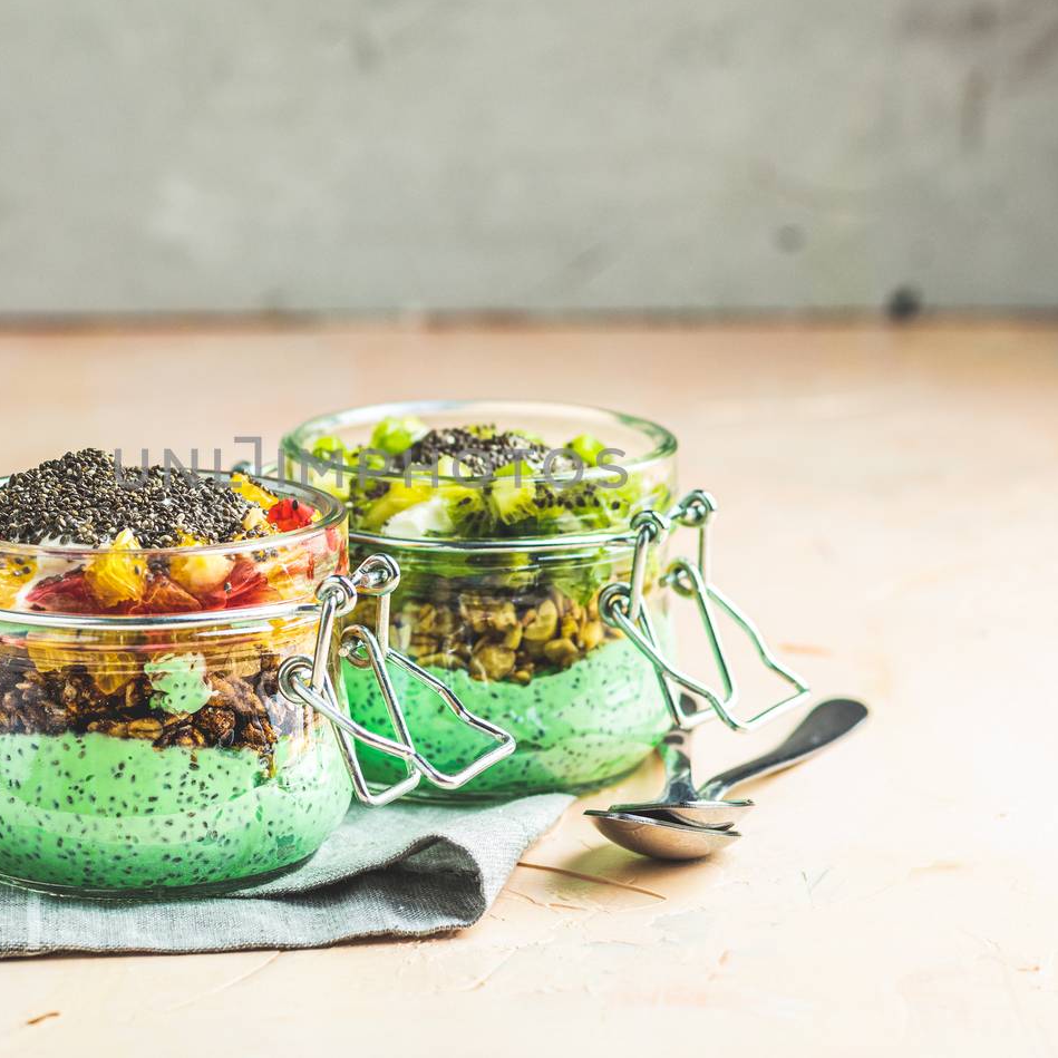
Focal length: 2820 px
Question: Please report the distance between the lens and the wire bail clasp at 381,666. Use centimeters.
Answer: Roughly 67.6 centimetres.

Question: Please report the distance between the lens and the gray linen napkin at 6,921. Use centimeters.
Answer: Roughly 65.1 centimetres.

Question: Please report the distance between the lens and pixel 108,651. Use centimeters.
Answer: Roughly 64.2 centimetres.

Question: Please report the distance between the lens and pixel 830,726. Use centimeters.
Answer: Roughly 77.6 centimetres.

